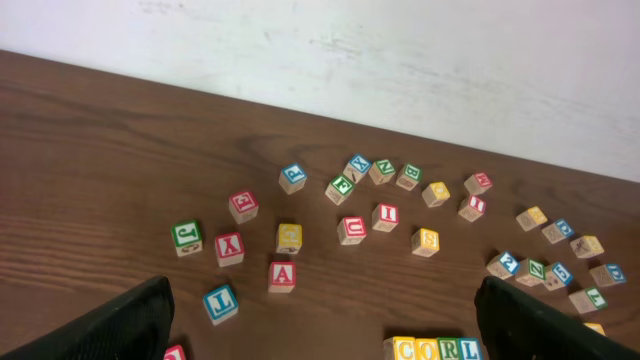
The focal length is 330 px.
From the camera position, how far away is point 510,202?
2.033ft

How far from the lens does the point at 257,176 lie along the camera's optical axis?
1.648 ft

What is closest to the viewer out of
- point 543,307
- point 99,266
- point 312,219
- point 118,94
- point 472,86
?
point 543,307

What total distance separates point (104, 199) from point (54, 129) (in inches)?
5.56

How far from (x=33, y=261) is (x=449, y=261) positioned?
0.546m

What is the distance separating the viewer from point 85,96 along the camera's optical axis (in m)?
0.500

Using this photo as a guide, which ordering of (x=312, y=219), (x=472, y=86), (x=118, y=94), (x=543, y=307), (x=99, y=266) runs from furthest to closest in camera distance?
(x=472, y=86) → (x=118, y=94) → (x=312, y=219) → (x=99, y=266) → (x=543, y=307)

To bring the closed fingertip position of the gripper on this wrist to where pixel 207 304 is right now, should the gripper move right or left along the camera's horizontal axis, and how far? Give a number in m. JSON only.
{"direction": "left", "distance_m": 0.126}

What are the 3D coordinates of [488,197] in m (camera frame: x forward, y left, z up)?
(0.611, -0.314, -0.032)

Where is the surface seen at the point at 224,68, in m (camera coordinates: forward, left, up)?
(0.537, 0.162, 0.185)

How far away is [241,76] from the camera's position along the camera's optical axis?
0.549m

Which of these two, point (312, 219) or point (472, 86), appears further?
point (472, 86)

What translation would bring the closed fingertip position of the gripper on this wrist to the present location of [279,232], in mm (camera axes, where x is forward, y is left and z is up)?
(333, 55, -35)

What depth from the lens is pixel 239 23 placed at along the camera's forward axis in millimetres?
473

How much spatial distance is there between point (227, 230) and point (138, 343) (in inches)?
14.50

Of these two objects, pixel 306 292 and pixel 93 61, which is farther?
pixel 93 61

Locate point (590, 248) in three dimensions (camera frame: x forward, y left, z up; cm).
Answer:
(56.8, -47.4, -12.0)

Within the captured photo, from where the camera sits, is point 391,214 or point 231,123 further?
point 231,123

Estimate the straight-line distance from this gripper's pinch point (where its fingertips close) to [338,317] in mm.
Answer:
353

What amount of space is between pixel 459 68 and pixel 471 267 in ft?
1.057

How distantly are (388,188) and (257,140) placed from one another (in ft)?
0.773

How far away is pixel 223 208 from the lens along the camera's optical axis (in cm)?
45.8

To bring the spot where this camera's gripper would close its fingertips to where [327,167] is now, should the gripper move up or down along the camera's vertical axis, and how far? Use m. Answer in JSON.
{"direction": "up", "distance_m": 0.055}

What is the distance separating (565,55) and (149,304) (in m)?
0.642

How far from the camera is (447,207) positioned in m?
0.570

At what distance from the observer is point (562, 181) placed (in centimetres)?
70.1

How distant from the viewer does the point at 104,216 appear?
1.342ft
